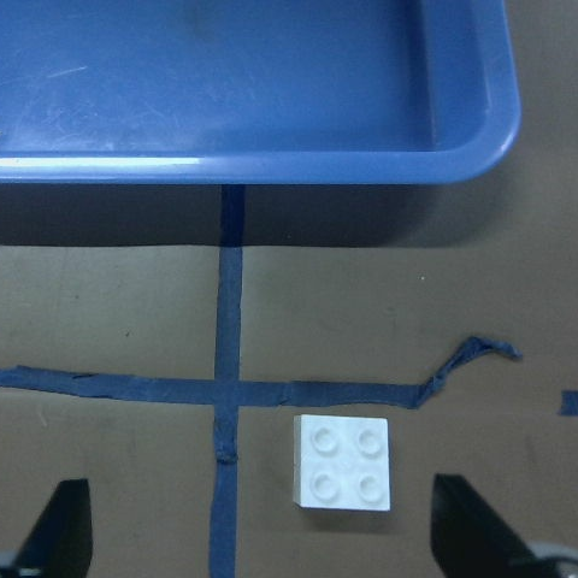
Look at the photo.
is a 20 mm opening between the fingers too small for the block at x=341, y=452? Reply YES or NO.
YES
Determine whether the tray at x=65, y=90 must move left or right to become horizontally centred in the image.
right
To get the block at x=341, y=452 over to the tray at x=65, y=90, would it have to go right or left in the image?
left
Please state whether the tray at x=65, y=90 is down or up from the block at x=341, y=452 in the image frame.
up
